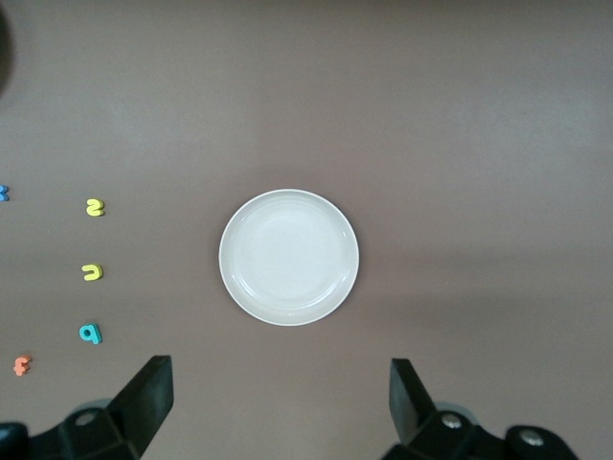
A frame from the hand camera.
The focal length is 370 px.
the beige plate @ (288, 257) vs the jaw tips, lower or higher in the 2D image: higher
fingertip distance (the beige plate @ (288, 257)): 0.382 m
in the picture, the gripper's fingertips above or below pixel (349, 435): above
